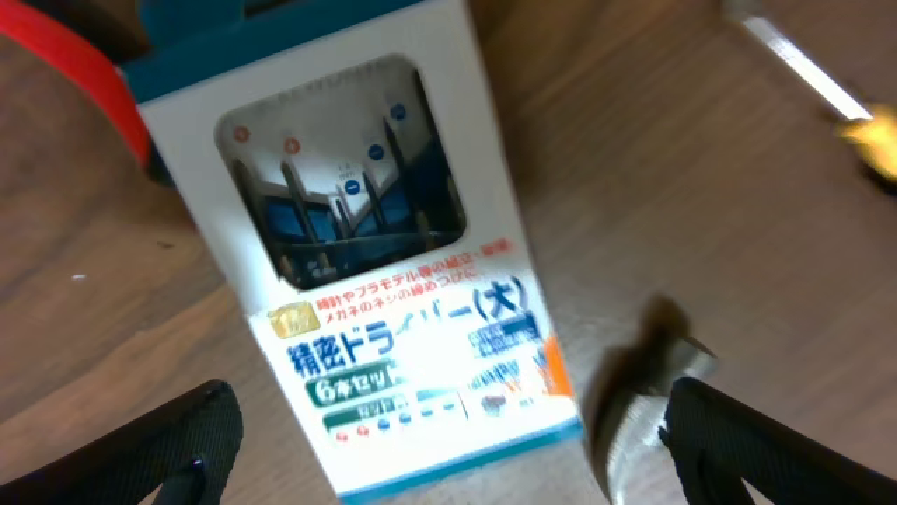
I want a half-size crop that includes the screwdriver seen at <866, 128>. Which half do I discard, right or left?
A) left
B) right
A)

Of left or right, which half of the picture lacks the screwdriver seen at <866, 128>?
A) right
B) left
B)

